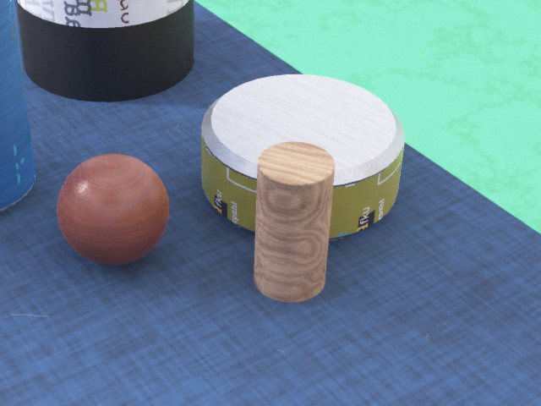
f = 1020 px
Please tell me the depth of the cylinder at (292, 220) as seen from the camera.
Around 363 mm.

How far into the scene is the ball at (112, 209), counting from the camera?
Around 373 mm.

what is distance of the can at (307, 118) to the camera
Around 427 mm.

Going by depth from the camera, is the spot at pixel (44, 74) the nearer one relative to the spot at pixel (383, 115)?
No.

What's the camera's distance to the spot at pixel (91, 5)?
Around 469 mm.

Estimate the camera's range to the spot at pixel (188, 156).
Around 464 mm.

